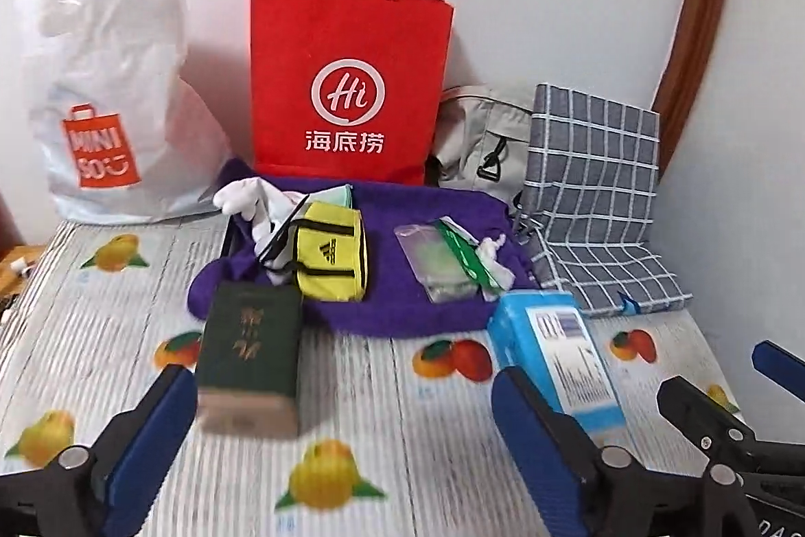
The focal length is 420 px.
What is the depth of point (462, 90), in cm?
51.2
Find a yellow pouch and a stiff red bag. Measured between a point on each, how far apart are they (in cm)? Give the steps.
Yellow pouch: at (330, 242), depth ~ 43.3 cm
Stiff red bag: at (349, 66), depth ~ 44.5 cm
Gap across the image ~ 20.3 cm
Depth gap = 44.5 - 43.3 = 1.2 cm
Straight-line distance = sqrt(gap across the image**2 + depth gap**2) = sqrt(20.3**2 + 1.2**2) = 20.3 cm
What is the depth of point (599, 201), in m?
0.52
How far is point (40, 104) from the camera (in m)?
0.36
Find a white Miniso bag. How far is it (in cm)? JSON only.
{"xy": [132, 146], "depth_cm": 39.4}
